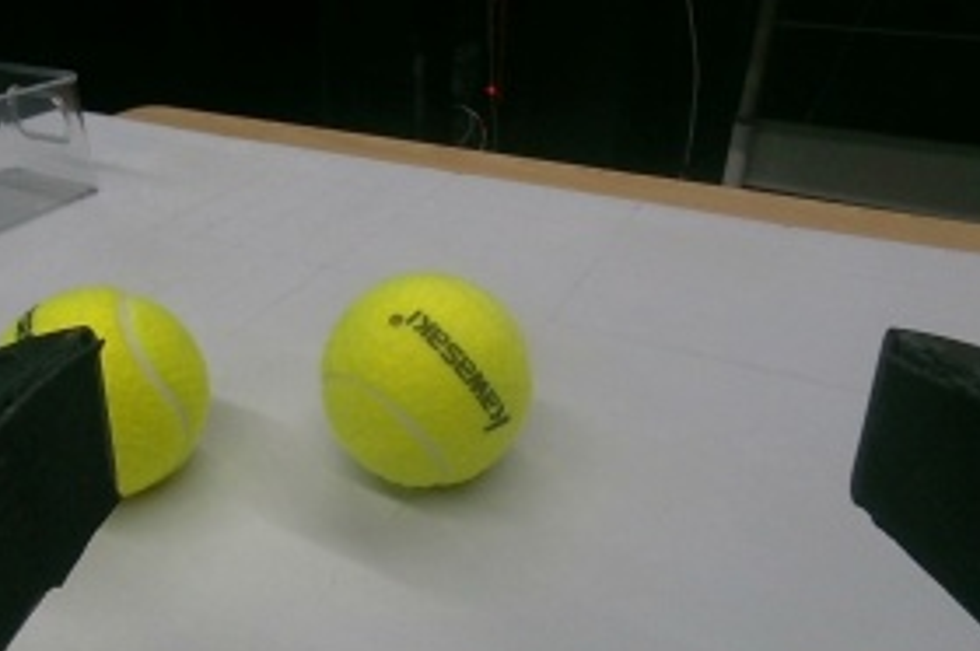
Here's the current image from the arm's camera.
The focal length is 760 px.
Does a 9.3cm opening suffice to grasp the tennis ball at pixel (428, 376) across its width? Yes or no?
yes
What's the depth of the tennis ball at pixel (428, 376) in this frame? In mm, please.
It's about 210mm away.
